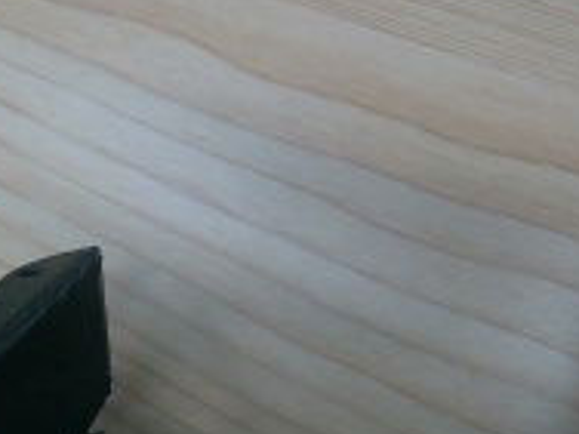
closer to camera (the point at [201, 140] vs the point at [331, 404]) = The point at [331, 404].
lens-to-point at [389, 75] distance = 130 millimetres.
the point at [438, 377] depth (from camera) = 102 millimetres.
Euclidean the point at [438, 377]–the point at [389, 75] = 59 millimetres.
more distant: the point at [232, 297] or the point at [281, 26] = The point at [281, 26].
camera range to the point at [368, 272] = 111 millimetres.
direct distance the point at [201, 140]–the point at [331, 404] = 54 millimetres.
spatial distance the point at [368, 272] to the point at [281, 26] = 56 millimetres.
